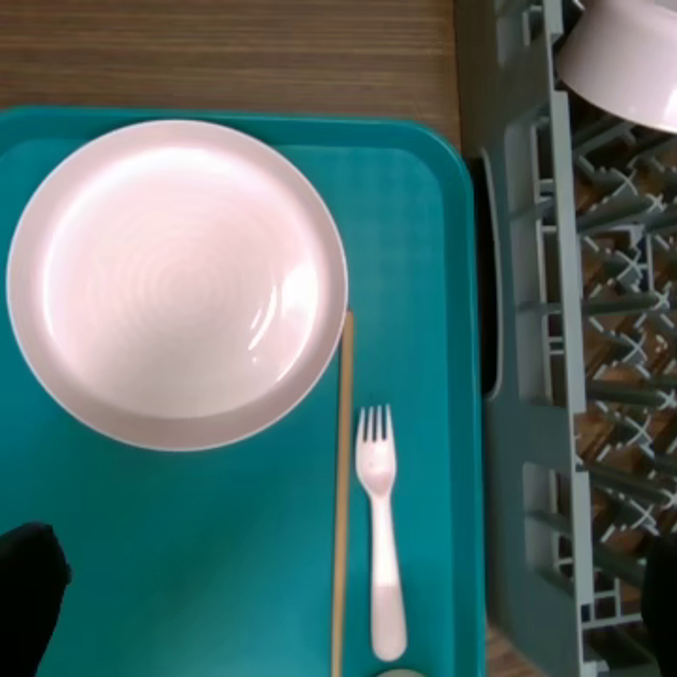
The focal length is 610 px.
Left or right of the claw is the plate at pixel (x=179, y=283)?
To bring the tool in line with the plate, nudge it left.
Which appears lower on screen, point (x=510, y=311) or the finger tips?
The finger tips are lower in the camera image.
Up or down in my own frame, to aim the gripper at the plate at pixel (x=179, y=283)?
In the gripper's own frame, the vertical direction toward the plate at pixel (x=179, y=283) is down.
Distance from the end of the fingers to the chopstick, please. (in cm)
Right now, the chopstick is 28.3 centimeters from the gripper tips.
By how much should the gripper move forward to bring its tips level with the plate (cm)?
The plate lies ahead of the gripper tips, along the gripper axis, by 26.7 centimeters.
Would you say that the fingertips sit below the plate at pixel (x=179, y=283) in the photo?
Yes.
